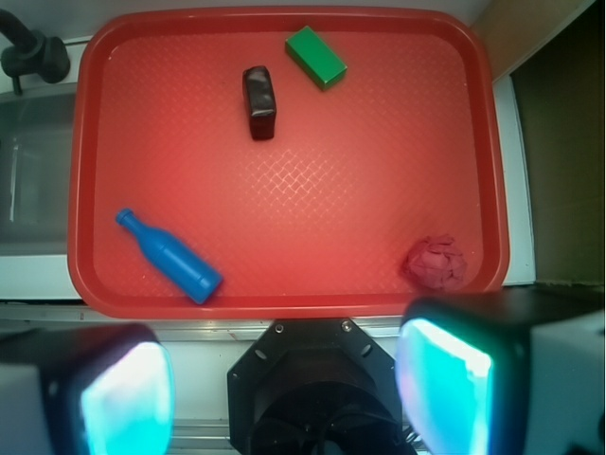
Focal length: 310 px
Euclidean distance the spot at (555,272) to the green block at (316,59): 30.9cm.
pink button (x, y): Pink button not visible.
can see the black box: Yes.
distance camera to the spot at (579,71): 22.9cm.
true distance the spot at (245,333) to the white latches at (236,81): No white latches in view.
